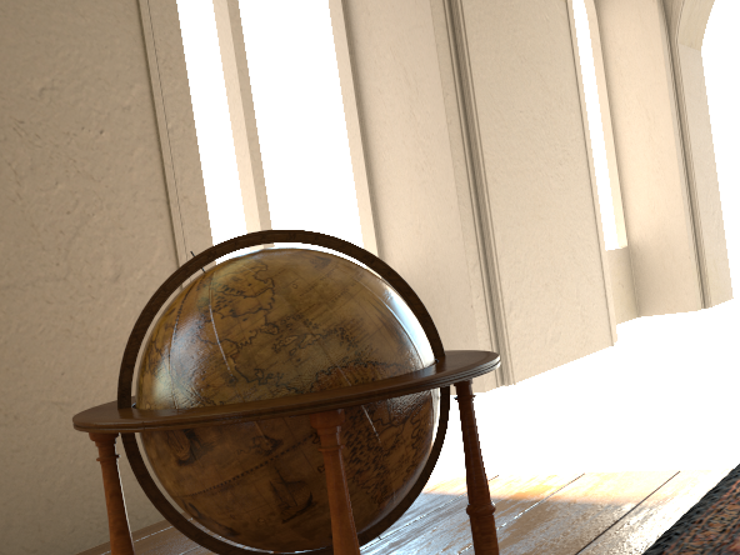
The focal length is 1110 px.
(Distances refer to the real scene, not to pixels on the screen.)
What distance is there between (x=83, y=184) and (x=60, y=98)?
497 mm

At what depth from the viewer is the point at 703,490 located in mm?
5447

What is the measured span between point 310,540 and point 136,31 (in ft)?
15.1

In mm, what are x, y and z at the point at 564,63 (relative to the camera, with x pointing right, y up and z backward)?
(2273, 2512, -13415)

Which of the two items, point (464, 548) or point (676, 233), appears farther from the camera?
point (676, 233)

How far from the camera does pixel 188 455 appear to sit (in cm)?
296

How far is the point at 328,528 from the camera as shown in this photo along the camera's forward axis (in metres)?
3.04

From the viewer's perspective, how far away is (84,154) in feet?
20.8

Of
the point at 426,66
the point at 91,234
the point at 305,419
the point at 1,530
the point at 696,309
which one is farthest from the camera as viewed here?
the point at 696,309

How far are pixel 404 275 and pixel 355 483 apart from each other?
8127 millimetres

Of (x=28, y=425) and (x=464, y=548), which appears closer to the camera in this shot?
(x=464, y=548)

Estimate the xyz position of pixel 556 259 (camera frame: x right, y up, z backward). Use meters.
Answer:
(2.06, 0.19, -12.47)

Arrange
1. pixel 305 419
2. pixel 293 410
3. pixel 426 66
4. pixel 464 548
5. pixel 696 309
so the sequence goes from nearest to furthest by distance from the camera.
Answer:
pixel 293 410
pixel 305 419
pixel 464 548
pixel 426 66
pixel 696 309

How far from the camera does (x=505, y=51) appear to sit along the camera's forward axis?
11914 mm

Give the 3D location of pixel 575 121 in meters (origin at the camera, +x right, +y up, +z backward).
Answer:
(2.43, 1.84, -13.51)

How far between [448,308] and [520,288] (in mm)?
1041

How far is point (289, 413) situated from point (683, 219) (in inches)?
618

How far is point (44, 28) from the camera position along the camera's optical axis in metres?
6.19

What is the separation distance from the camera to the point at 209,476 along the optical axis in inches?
116

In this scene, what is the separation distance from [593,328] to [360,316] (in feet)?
34.5

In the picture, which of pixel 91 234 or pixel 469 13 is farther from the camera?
pixel 469 13

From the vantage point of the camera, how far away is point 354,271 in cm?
317

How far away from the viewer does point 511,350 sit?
11.1 metres
